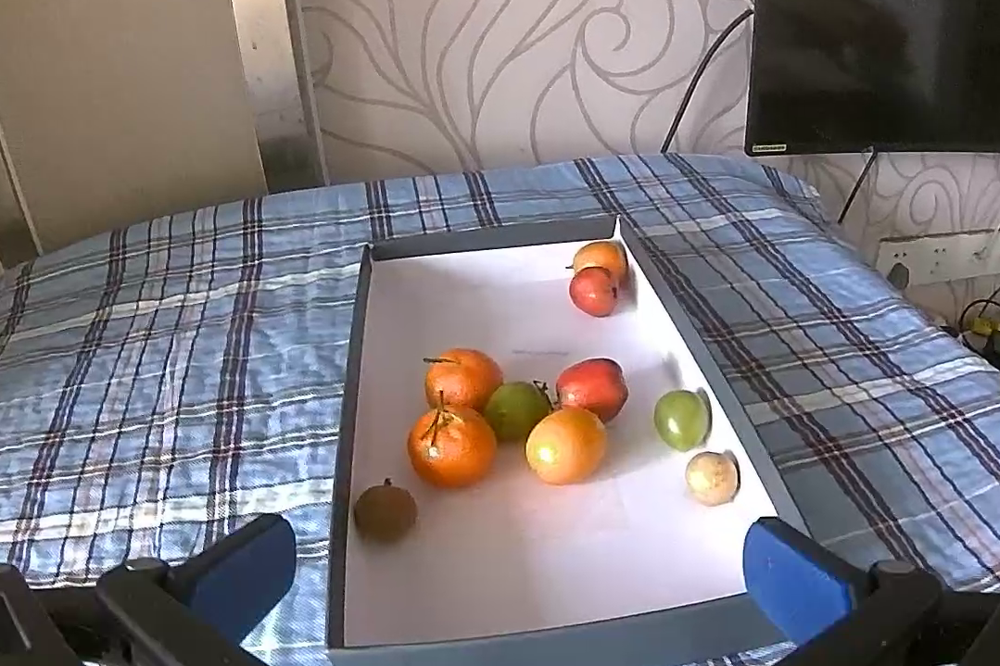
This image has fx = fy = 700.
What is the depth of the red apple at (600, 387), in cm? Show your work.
Physical span ≈ 3.3 cm
Endpoints: (561, 374), (626, 397)
Span in pixels = √((626 - 561)² + (397 - 374)²) = 69 px
Depth = focal length × physical span / span in pixels = 700 × 3.3 / 69 = 33.5 cm
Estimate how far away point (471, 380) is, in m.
0.34
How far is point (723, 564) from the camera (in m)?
0.27
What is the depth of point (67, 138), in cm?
56.6
